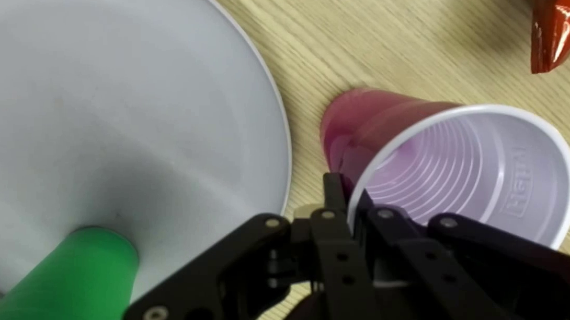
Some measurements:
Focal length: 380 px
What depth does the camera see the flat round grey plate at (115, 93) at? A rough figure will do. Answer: Approximately 24 centimeters.
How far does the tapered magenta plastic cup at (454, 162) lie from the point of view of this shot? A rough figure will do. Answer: Approximately 20 centimeters.
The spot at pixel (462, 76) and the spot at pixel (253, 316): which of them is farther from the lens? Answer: The spot at pixel (462, 76).
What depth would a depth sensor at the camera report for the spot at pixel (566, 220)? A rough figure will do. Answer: Approximately 15 centimeters.
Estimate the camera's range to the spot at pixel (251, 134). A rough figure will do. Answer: Approximately 25 centimeters.
